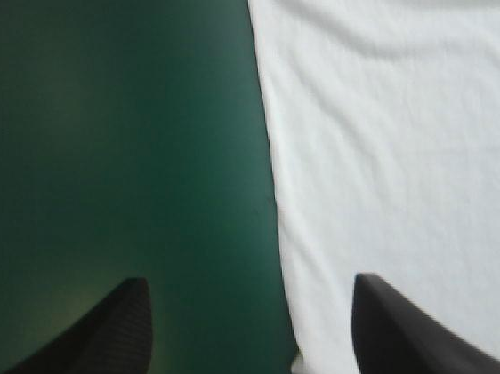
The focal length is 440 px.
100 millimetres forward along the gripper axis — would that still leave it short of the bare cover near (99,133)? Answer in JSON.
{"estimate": true}

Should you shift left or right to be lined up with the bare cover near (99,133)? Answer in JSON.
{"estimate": "left"}

